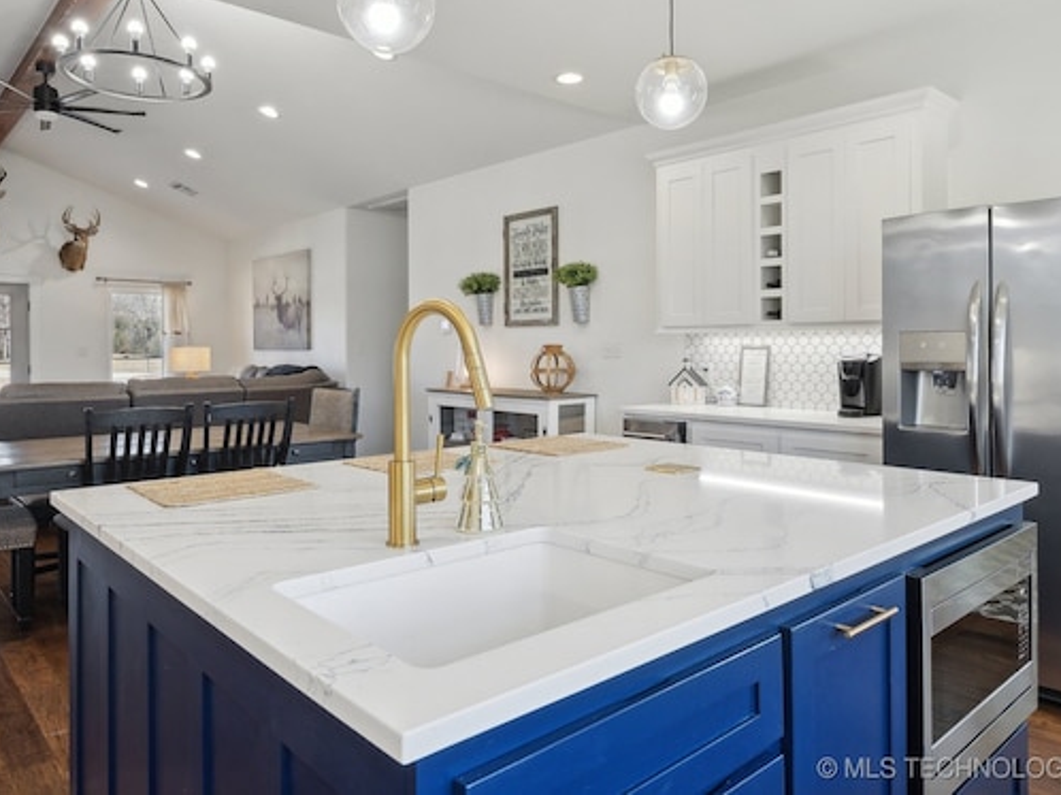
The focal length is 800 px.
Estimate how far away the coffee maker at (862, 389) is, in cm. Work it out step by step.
Opposite edges: (865, 355), (865, 416)
Real size ≈ 27.9 cm
Size in the image = 416 - 355 = 61 px
Depth = focal length * real size / size in the image = 800 * 27.9 / 61 = 365.9 cm
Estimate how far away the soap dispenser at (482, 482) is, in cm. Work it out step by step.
Opposite edges: (476, 418), (490, 531)
Real size ≈ 20.0 cm
Size in the image = sqrt((490 - 476)^2 + (531 - 418)^2) = 114 px
Depth = focal length * real size / size in the image = 800 * 20.0 / 114 = 140.4 cm
